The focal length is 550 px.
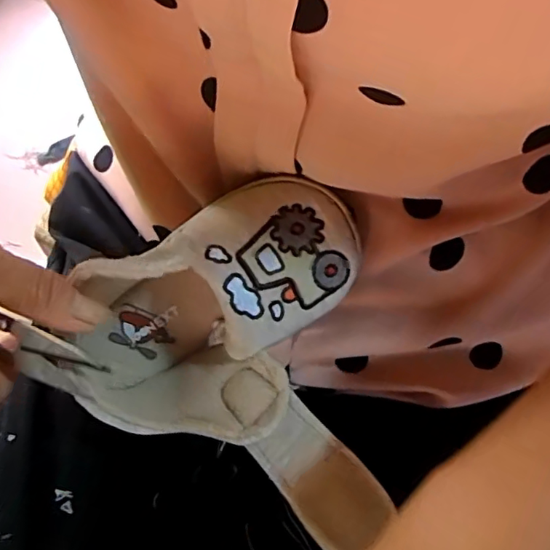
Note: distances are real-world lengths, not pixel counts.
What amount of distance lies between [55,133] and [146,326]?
2.793ft

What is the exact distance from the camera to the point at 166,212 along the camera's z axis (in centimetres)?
28.7

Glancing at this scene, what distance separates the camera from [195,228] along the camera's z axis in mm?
249

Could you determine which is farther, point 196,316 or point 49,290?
point 196,316

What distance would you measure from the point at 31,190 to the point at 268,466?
90.7 centimetres

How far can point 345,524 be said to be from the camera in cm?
21.3

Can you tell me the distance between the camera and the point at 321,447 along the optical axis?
0.751ft

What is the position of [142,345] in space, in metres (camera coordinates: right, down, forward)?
(-0.065, 0.035, 0.271)

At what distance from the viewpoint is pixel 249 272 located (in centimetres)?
23.4

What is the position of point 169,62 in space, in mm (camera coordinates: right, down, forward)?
(-44, -88, 231)

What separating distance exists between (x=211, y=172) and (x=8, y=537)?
0.192 metres

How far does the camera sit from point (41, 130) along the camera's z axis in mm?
987

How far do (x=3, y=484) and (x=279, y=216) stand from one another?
185mm

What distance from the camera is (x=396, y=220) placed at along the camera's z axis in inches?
10.26

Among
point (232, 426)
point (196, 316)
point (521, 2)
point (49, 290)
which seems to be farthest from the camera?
point (196, 316)

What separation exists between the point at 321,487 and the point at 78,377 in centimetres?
11.3

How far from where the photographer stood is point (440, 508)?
15.2 cm

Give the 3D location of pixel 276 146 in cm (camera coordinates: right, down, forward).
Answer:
(0.0, -5.5, 23.8)

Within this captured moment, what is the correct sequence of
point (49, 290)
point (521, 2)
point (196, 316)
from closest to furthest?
1. point (521, 2)
2. point (49, 290)
3. point (196, 316)

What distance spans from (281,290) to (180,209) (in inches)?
3.24

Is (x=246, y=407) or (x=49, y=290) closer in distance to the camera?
(x=49, y=290)

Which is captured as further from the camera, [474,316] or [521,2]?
[474,316]

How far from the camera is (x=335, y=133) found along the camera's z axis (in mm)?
226
